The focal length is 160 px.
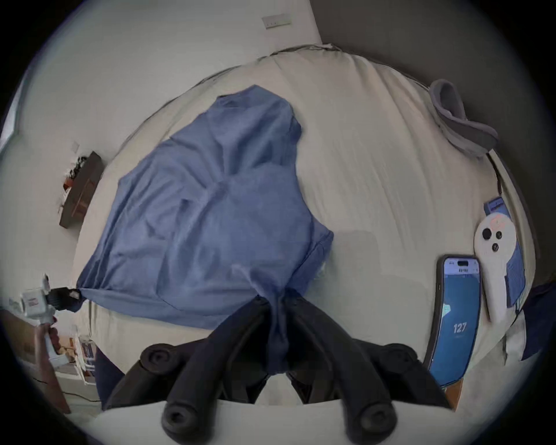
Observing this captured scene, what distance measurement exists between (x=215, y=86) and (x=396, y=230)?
0.872m

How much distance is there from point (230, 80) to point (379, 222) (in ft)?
2.600

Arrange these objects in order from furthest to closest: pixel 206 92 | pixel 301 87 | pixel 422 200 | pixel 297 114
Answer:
pixel 206 92
pixel 301 87
pixel 297 114
pixel 422 200

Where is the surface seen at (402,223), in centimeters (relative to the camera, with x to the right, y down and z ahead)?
(16.0, 0.1, 17.3)

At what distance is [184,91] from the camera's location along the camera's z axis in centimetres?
81.2

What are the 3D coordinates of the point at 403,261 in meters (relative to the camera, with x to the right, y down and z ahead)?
(0.153, 0.047, 0.160)

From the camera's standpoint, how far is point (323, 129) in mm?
239

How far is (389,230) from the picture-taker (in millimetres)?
176

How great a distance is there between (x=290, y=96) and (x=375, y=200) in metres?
0.303

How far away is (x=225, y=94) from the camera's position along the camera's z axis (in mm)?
437

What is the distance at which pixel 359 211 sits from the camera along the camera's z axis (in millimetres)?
193

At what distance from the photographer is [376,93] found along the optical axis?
0.814ft

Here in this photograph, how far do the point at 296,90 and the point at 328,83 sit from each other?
0.085 meters

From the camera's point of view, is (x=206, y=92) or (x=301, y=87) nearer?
(x=301, y=87)

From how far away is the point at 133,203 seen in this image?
0.291 meters

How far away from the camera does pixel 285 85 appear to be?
0.341m

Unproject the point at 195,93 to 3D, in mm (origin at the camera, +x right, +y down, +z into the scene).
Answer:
(-440, -693, 629)

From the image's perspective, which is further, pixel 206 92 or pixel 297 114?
pixel 206 92

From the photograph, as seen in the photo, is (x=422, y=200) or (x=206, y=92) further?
(x=206, y=92)

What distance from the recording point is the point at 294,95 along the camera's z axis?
12.02 inches

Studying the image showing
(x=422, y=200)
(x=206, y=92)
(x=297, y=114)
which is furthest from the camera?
(x=206, y=92)

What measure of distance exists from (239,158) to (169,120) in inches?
23.88

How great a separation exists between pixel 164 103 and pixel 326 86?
1.253 metres
